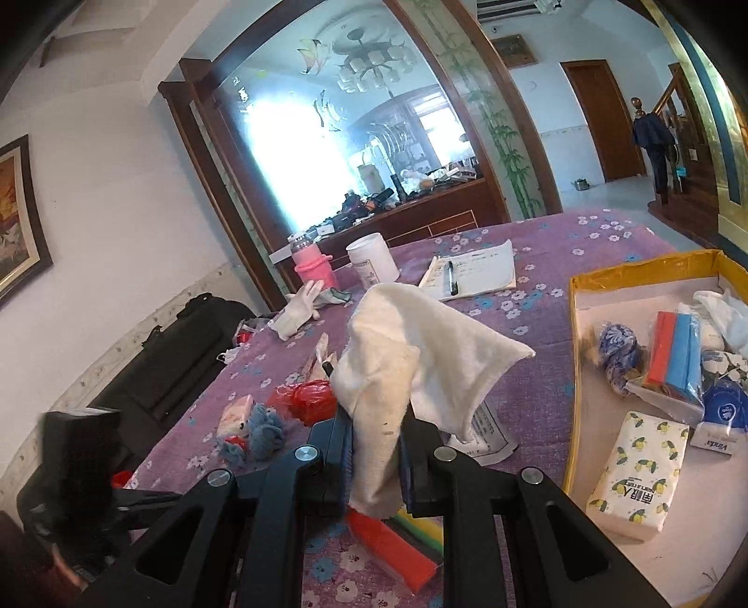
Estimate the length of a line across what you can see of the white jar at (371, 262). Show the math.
True size: about 8.3 cm
Opposite edges: (355, 270), (390, 253)
Size in pixels = sqrt((390 - 355)^2 + (270 - 253)^2) = 39 px
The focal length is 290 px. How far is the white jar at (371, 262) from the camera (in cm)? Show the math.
Depth = focal length * true size / size in pixels = 290 * 8.3 / 39 = 61.7 cm
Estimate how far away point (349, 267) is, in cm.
74.6
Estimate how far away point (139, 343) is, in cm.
119.2
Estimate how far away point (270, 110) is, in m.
1.288
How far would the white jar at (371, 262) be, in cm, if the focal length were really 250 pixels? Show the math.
Depth = focal length * true size / size in pixels = 250 * 8.3 / 39 = 53.2 cm
